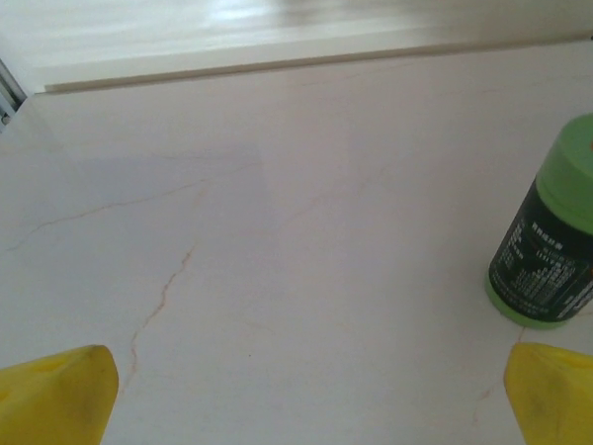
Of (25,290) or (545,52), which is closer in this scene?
(25,290)

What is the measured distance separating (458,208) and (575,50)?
0.847 ft

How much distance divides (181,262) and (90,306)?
0.198 feet

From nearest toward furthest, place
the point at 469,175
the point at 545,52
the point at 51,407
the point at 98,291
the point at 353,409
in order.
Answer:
1. the point at 51,407
2. the point at 353,409
3. the point at 98,291
4. the point at 469,175
5. the point at 545,52

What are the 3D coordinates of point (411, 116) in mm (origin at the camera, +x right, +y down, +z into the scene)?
(101, -93, 337)

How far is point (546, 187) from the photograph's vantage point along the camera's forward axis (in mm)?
156

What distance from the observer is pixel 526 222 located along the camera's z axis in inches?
6.81

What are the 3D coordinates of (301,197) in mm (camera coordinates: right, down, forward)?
(4, -19, 286)

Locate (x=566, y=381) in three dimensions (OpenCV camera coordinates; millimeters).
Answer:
(51, 30, 72)

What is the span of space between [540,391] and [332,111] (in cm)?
30.4

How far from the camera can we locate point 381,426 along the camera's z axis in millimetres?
186

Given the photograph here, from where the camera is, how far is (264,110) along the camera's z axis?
0.361m

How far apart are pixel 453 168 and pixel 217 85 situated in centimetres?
24.5

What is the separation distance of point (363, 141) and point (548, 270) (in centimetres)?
18.2

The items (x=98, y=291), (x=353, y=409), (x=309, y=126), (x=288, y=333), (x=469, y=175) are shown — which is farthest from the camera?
(x=309, y=126)

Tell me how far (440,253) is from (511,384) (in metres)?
0.159

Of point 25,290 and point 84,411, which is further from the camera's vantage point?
point 25,290

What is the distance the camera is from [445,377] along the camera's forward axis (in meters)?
0.197

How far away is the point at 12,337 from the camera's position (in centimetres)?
23.4

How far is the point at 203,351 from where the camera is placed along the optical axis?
0.715 feet

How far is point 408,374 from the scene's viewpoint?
0.657 ft

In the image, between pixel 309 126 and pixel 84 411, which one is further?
pixel 309 126

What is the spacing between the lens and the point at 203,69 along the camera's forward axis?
0.436m
